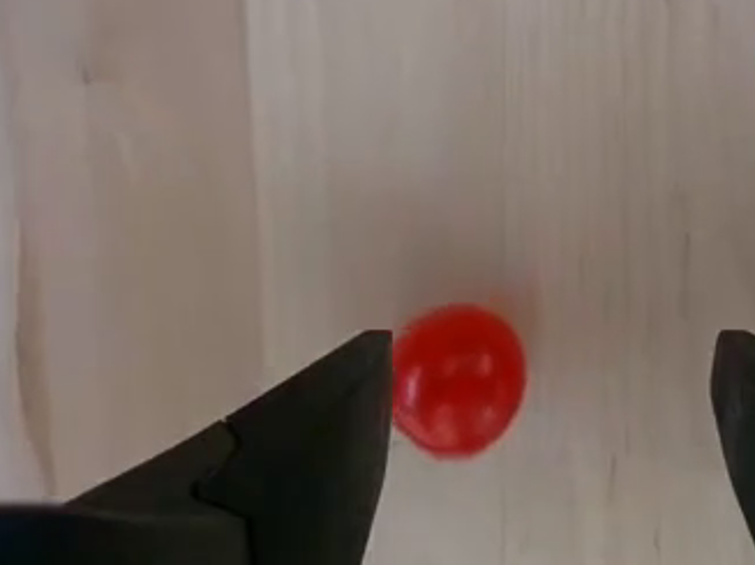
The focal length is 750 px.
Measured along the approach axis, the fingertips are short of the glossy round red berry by 0.6 cm.
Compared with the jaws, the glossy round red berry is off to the left.
